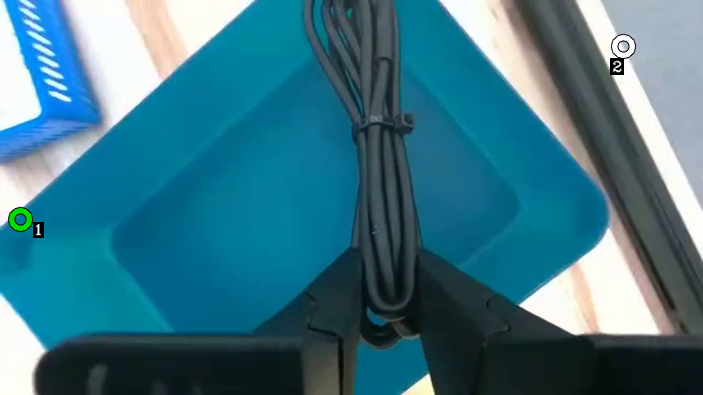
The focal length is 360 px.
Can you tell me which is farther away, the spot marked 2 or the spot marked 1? spot marked 2
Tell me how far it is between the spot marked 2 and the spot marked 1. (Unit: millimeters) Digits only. 352
